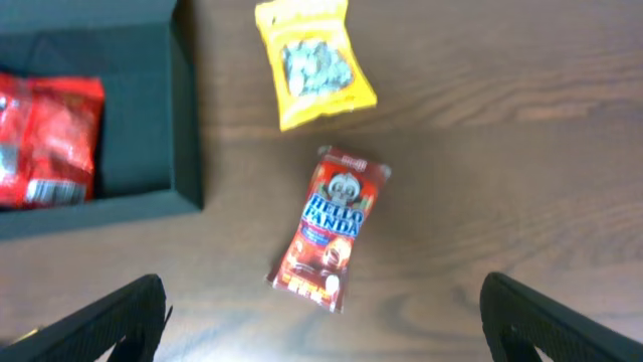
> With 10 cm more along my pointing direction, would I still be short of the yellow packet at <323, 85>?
yes
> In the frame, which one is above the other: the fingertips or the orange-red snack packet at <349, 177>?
the orange-red snack packet at <349, 177>
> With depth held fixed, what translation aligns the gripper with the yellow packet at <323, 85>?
0.3 cm right; 1.5 cm up
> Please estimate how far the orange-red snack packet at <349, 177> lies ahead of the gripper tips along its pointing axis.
21.3 cm
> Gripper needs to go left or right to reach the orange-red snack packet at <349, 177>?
right
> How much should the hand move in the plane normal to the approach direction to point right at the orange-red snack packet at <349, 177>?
2.8 cm right; 5.7 cm down
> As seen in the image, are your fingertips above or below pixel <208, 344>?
above
